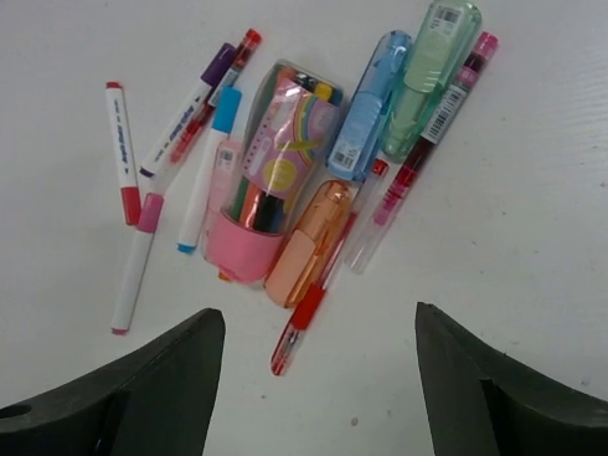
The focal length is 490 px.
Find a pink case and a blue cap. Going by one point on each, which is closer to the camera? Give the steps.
Pink case: pixel (243, 252), depth: about 28.8 cm
Blue cap: pixel (230, 97), depth: about 33.2 cm
Compare the depths: 28.8 < 33.2
Answer: pink case
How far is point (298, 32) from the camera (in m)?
0.309
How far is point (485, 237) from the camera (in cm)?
24.8
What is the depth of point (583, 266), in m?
0.224
